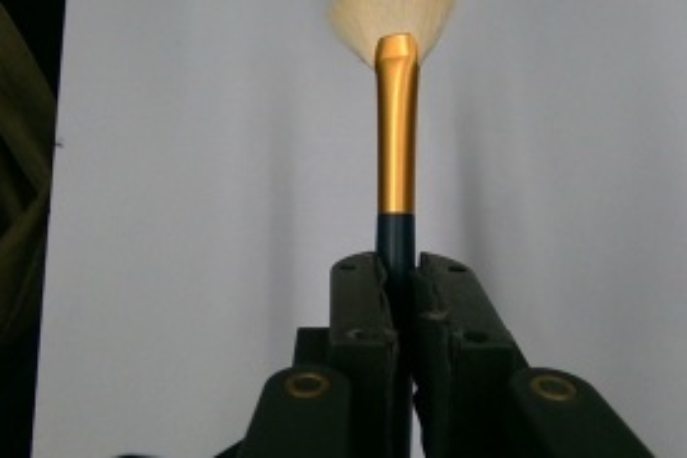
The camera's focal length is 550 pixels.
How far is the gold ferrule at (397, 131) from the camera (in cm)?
8.8
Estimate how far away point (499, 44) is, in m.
0.21
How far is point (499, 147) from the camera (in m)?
0.20
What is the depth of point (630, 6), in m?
0.21
